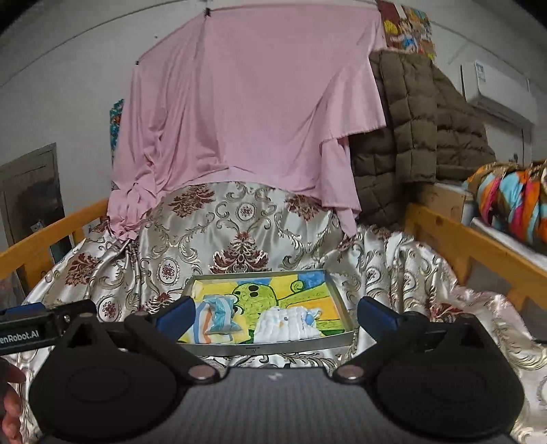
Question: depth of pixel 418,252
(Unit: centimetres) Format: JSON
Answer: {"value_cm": 54.0}

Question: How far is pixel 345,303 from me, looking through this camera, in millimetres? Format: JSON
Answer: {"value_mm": 508}

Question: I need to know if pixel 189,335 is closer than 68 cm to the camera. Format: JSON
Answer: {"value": true}

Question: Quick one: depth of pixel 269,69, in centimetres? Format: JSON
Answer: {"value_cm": 98.2}

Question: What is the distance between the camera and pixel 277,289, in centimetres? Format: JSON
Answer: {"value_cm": 61.3}

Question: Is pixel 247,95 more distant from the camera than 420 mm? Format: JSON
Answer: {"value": true}

